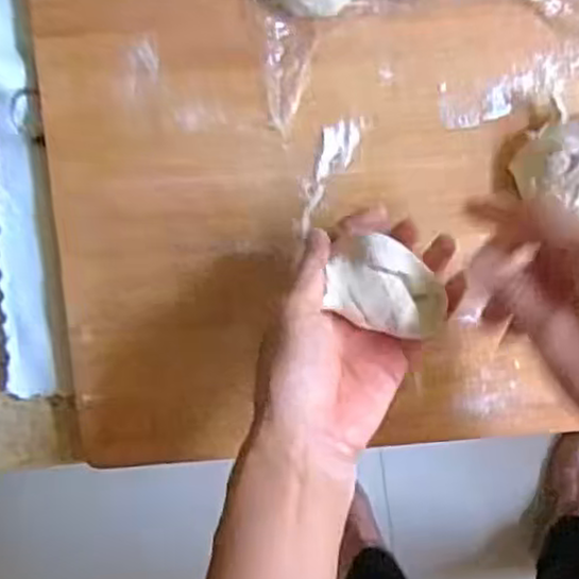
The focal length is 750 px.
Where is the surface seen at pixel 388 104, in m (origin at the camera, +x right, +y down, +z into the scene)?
(0.063, -0.112, 0.485)

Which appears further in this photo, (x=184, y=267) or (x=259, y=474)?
(x=184, y=267)

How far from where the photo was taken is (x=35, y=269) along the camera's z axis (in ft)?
1.735

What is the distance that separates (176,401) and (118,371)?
0.128 ft

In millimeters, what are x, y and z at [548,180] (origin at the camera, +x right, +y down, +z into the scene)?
(153, -65, 440)

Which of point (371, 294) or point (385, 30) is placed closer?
point (371, 294)

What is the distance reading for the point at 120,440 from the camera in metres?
0.487

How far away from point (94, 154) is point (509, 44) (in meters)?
0.260

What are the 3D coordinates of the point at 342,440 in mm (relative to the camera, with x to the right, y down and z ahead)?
(26, 76, 375)

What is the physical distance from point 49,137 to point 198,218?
96 mm

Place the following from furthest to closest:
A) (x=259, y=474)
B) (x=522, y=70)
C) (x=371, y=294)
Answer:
(x=522, y=70) → (x=371, y=294) → (x=259, y=474)

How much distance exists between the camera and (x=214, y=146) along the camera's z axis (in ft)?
1.633

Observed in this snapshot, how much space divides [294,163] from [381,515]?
0.848 metres

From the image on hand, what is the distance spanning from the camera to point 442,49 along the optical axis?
47.9cm

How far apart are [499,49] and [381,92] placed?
3.05 inches

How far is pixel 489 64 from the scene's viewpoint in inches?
18.75

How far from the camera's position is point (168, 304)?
490 mm

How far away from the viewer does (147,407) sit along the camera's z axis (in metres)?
0.488

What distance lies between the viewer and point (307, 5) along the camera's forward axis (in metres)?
0.484

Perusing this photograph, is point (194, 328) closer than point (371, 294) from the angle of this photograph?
No

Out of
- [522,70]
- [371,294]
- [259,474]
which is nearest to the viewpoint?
[259,474]

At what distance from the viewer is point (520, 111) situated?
47.6 cm

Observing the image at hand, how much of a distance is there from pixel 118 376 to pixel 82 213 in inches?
3.93
